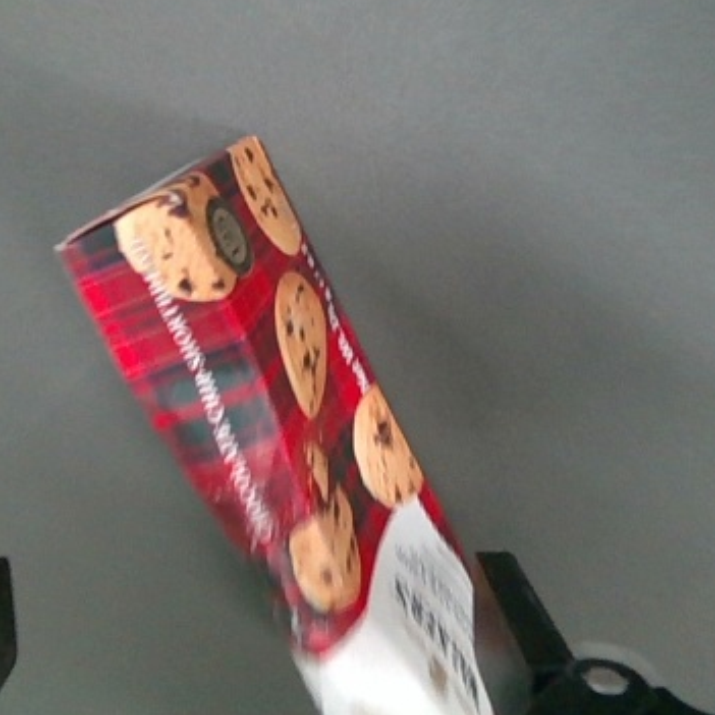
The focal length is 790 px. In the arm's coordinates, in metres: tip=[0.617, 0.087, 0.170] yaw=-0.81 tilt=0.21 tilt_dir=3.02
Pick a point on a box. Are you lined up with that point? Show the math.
Box: pixel (271, 416)
Spot straight below the gripper: (309, 362)
Offset right in the image ≈ -0.006 m
Offset up in the image ≈ -0.005 m
Image right, in the arm's axes = (cos(yaw), sin(yaw)) = (cos(-0.81), sin(-0.81)) = (0.689, -0.724)
Image up, in the arm's axes = (-sin(yaw), cos(yaw)) = (0.724, 0.689)
Move = offset right × image right + offset up × image up = -0.006 × (0.689, -0.724) + (-0.005) × (0.724, 0.689) = (-0.008, 0.001) m
Target = tip + move = (0.617, 0.087) + (-0.008, 0.001) = (0.609, 0.088) m
Distance to move = √((-0.008)² + 0.001²) = 0.008 m
Lined up (within 0.02 m)? 0.008 < 0.02, so yes
